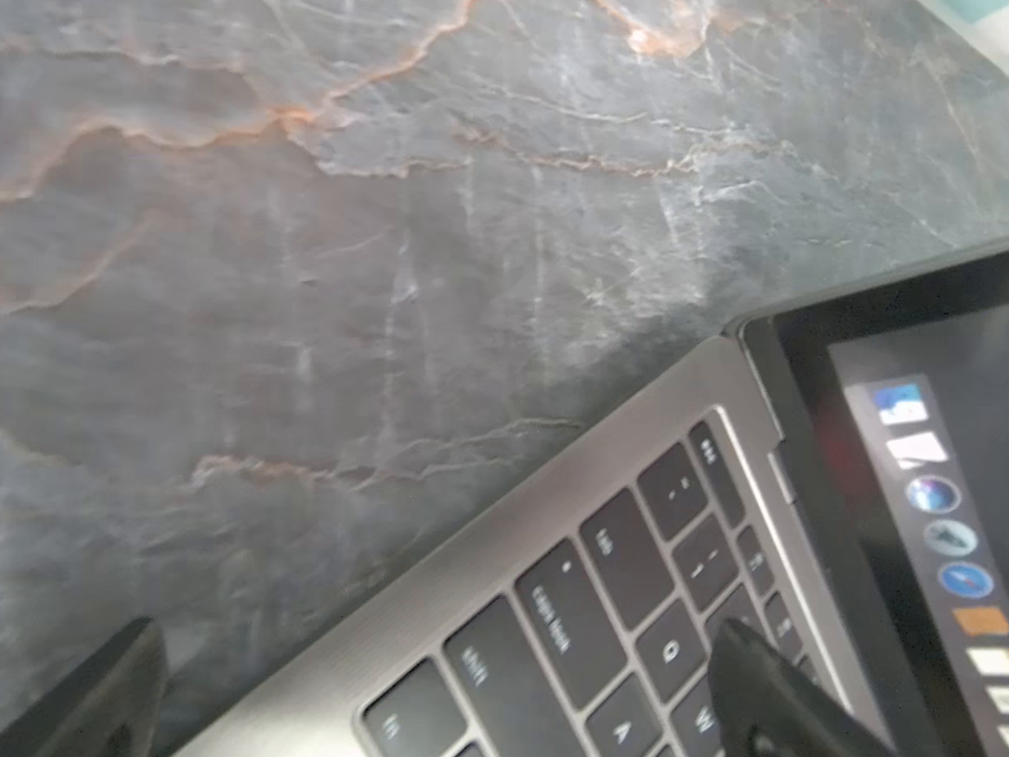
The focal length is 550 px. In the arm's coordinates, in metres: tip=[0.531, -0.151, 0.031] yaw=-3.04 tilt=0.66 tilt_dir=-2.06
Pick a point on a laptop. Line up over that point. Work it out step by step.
Laptop: pixel (908, 477)
Spot straight below the gripper: (407, 626)
Error right in the picture ≈ 0.112 m
Error up in the picture ≈ 0.023 m
Picture right, in the arm's axes = (cos(yaw), sin(yaw)) = (cos(-3.04), sin(-3.04)) = (-0.995, -0.101)
Picture up, in the arm's axes = (-sin(yaw), cos(yaw)) = (0.101, -0.995)
Move = error right × picture right + error up × picture up = 0.112 × (-0.995, -0.101) + 0.023 × (0.101, -0.995) = (-0.109, -0.034) m
New position = tip + move = (0.531, -0.151) + (-0.109, -0.034) = (0.422, -0.185) m
Distance to move = √((-0.109)² + (-0.034)²) = 0.114 m
Lined up before moving (within 0.02 m)? 0.114 ≥ 0.02, so no
